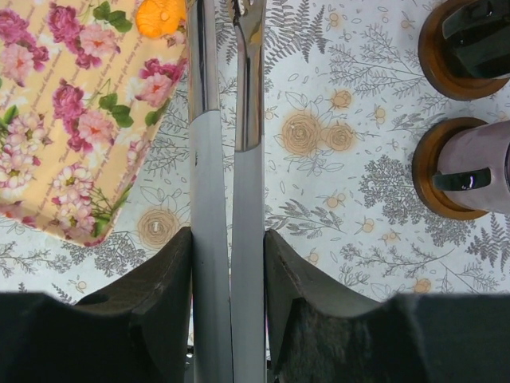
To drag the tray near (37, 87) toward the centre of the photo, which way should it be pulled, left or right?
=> right
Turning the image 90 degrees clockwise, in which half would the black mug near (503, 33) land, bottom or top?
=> bottom
